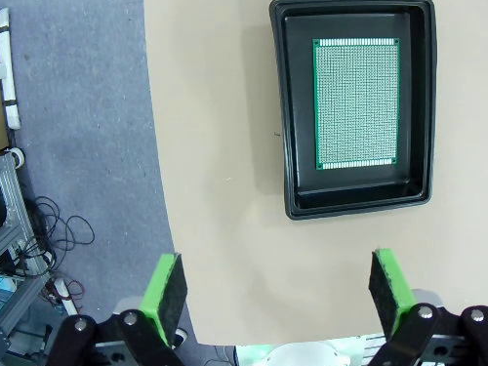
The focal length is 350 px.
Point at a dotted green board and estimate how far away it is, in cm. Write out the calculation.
Location: (356, 70)
Edges: (356, 38), (359, 166)
Apparent span = √((359 − 356)² + (166 − 38)²) = 128 px
Actual span ≈ 11.9 cm
Distance from the camera = focal length × actual span ÷ apparent span = 350 × 11.9 ÷ 128 = 32.5 cm
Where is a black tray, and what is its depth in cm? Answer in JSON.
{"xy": [304, 19], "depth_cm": 28.7}
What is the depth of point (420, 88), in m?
0.295
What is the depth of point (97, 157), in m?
1.234
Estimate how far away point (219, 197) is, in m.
0.337
